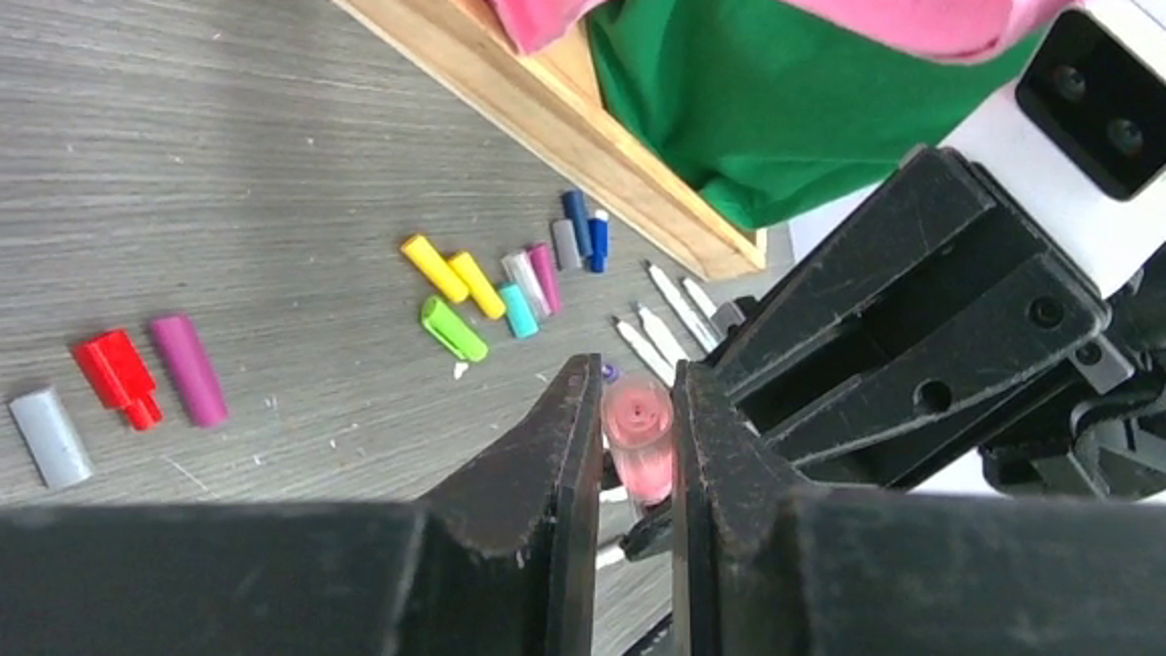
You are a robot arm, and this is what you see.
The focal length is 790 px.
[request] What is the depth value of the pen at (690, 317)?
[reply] 612 millimeters
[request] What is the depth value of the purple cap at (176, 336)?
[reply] 273 millimeters
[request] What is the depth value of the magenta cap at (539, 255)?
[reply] 454 millimeters
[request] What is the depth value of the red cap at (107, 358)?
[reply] 254 millimeters
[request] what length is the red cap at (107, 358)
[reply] 34 millimeters
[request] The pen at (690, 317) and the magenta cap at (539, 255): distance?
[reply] 190 millimeters
